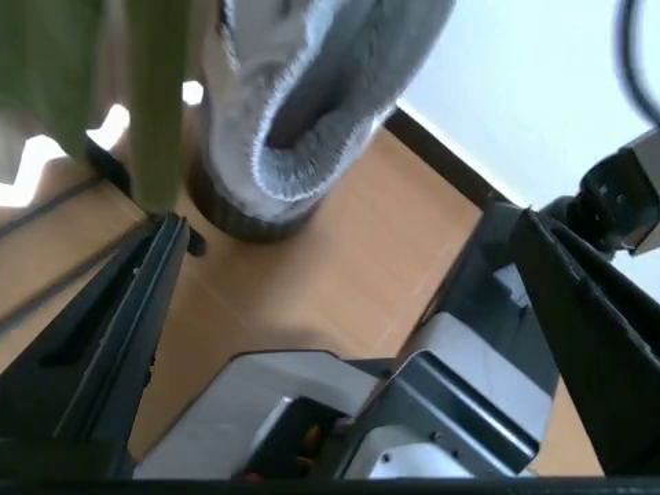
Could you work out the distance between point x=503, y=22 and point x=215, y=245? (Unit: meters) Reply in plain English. Going straight from point x=503, y=22 to point x=215, y=245 covers 0.899 metres.
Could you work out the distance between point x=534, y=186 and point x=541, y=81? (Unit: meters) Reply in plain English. Going straight from point x=534, y=186 to point x=541, y=81 covers 0.306 metres.
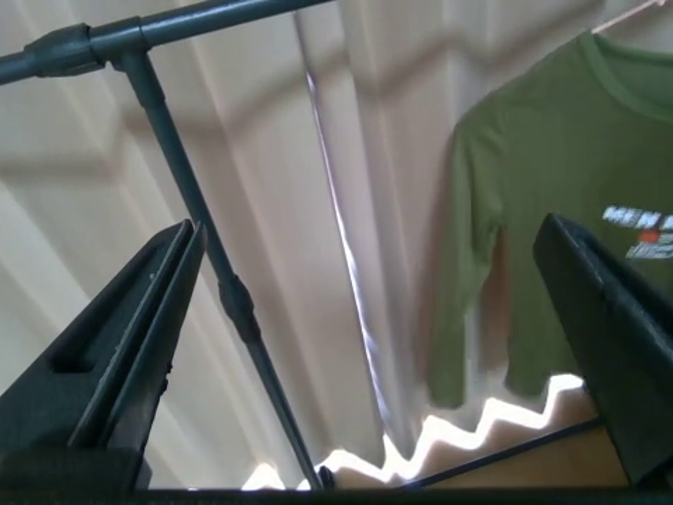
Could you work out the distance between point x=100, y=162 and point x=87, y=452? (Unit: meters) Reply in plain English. Going straight from point x=100, y=162 to point x=87, y=452 covers 0.621 metres.
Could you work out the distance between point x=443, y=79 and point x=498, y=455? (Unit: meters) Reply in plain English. Going straight from point x=443, y=79 to point x=498, y=455 covers 0.950 metres.
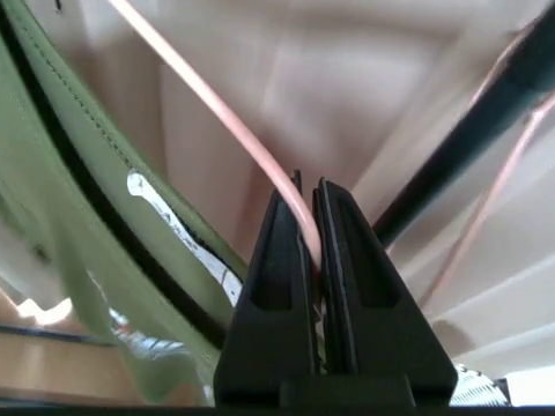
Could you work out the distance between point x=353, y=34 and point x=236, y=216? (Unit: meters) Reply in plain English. Going straight from point x=353, y=34 to point x=236, y=216 covers 0.362 metres.
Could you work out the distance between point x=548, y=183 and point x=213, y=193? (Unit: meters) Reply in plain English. Going straight from point x=548, y=183 to point x=213, y=193 covers 0.441 metres.
